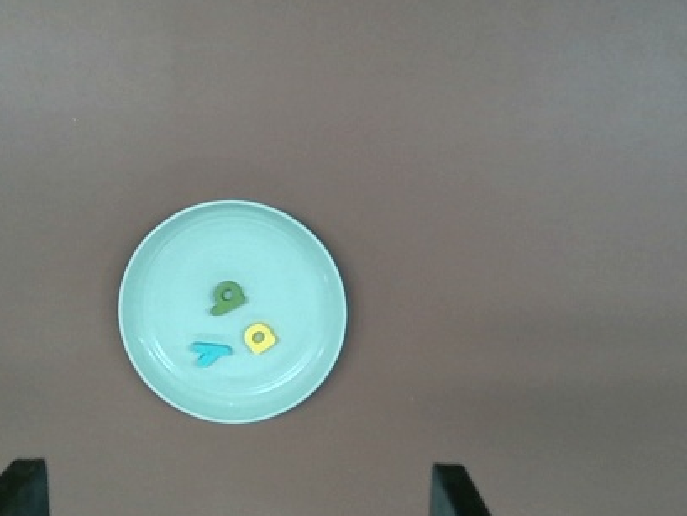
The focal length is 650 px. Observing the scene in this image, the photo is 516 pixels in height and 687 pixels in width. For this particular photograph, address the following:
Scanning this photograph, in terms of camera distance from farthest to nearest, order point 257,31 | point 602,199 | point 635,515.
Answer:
point 635,515 > point 602,199 > point 257,31

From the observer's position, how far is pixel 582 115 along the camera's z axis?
0.578 meters

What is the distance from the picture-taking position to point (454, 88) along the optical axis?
567 millimetres

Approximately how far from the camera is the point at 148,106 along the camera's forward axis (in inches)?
21.78

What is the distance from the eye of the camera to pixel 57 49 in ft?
1.773

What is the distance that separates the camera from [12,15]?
534mm

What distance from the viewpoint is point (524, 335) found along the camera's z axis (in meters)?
0.605

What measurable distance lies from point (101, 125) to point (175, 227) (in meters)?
0.113

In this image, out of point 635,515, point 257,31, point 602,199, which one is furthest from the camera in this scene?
point 635,515

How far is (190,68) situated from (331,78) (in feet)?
0.402

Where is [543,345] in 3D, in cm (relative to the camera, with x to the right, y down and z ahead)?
(18.0, 7.9, 60.7)

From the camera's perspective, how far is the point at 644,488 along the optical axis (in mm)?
634

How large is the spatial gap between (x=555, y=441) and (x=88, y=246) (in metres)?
0.464

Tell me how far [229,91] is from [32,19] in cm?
18.2

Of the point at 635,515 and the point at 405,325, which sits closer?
the point at 405,325

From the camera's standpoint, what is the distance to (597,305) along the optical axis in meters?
0.604

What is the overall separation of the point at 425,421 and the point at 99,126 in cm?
39.7

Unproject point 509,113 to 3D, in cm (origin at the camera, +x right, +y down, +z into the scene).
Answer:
(14.3, -12.6, 57.4)

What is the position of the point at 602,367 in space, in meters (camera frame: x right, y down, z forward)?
(0.234, 0.099, 0.613)

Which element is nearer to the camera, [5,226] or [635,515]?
[5,226]

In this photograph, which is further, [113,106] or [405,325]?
[405,325]

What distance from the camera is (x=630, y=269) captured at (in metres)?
0.601

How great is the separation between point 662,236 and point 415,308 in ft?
0.745
